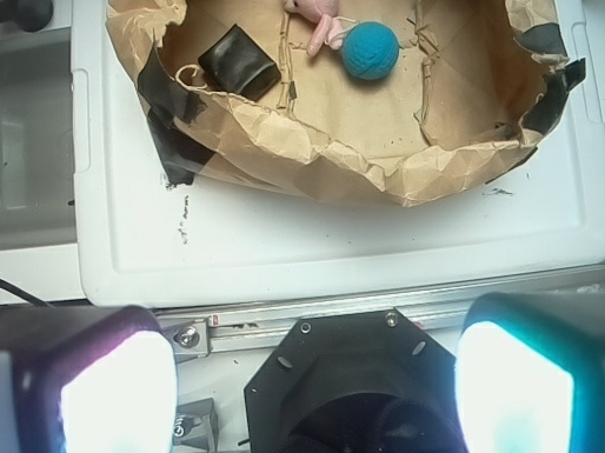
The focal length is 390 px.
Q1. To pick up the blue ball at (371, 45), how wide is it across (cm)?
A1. about 4.0 cm

